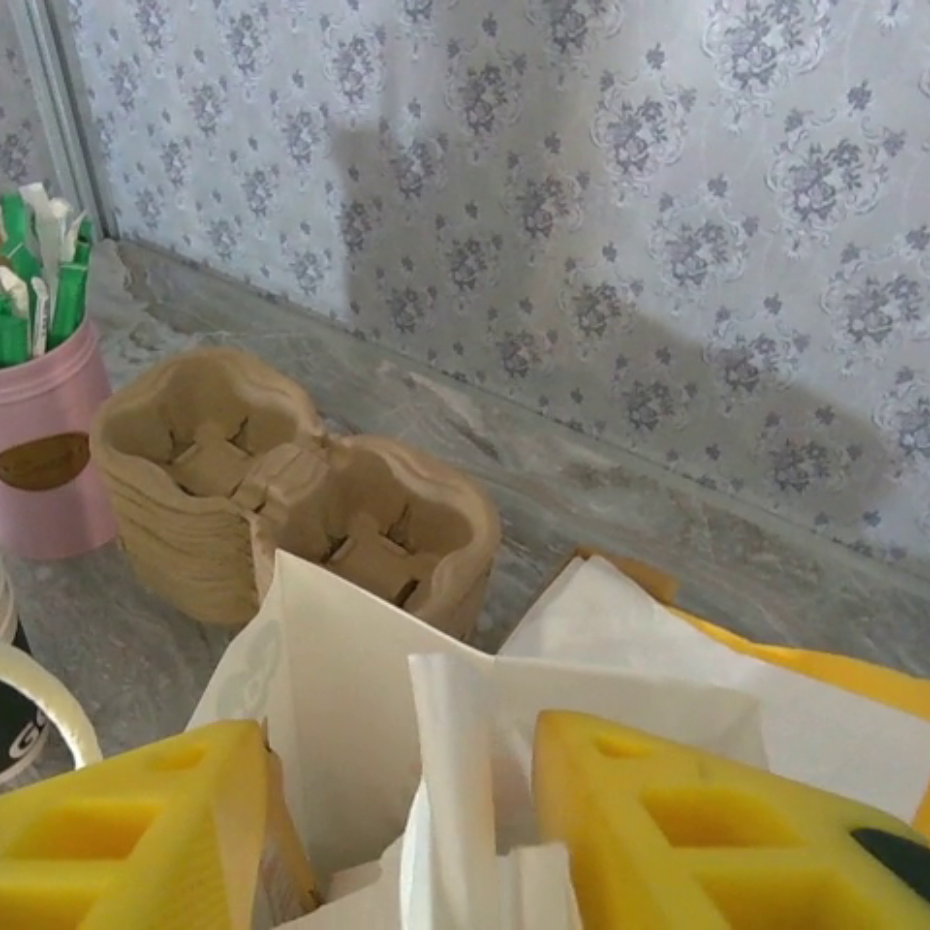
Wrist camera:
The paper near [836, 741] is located 36 cm from the end effector's fingertips.
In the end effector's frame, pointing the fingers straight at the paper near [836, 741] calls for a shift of 22 cm to the right and 20 cm down.
